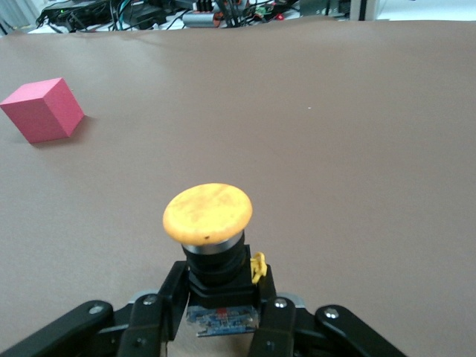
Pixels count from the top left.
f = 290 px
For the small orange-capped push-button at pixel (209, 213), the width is 0.037 m.
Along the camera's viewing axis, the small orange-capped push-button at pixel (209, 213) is 0.119 m out.
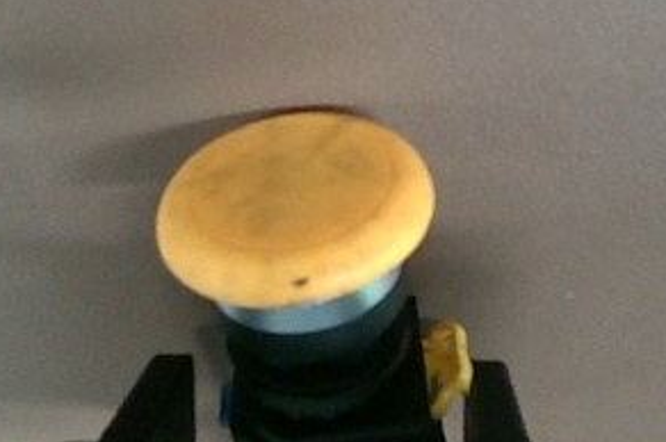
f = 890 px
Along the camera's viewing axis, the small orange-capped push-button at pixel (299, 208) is 0.119 m out.
